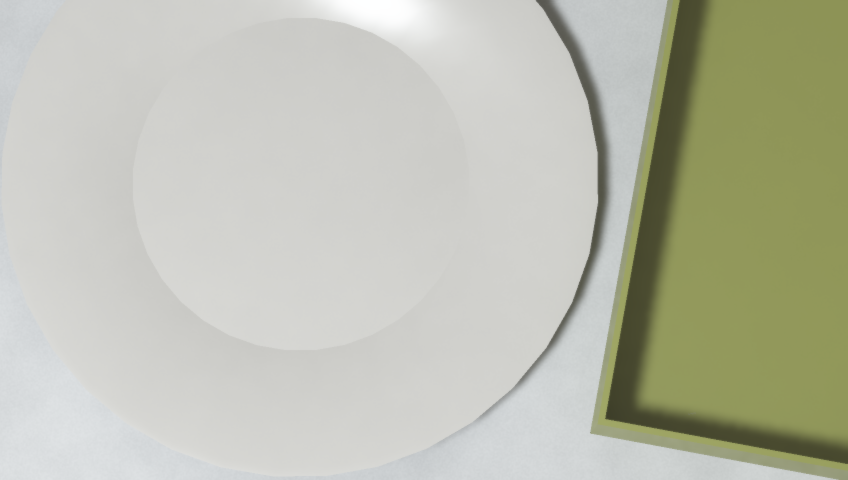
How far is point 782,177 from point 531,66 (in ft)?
0.306

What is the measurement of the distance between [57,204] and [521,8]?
0.170m

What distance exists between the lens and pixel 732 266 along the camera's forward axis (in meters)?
1.007

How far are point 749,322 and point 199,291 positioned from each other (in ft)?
0.609

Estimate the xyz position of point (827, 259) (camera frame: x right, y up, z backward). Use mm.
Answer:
(136, -7, -1007)

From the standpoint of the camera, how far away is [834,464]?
95.9 centimetres

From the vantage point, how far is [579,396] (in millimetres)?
1004

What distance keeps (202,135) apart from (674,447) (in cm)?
19.1

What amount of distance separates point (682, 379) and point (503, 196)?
0.282 ft

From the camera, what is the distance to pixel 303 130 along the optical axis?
1.012m

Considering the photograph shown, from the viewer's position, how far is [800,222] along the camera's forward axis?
1.009 meters

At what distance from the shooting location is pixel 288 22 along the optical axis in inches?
40.03

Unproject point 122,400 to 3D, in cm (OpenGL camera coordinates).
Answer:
(-10.0, -5.3, -98.9)

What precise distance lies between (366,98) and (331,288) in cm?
6.6

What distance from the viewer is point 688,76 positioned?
3.332 ft

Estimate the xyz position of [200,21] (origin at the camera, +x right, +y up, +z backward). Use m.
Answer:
(-0.076, 0.074, -1.014)

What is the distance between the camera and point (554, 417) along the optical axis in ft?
3.290

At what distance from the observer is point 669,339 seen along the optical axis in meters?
1.003
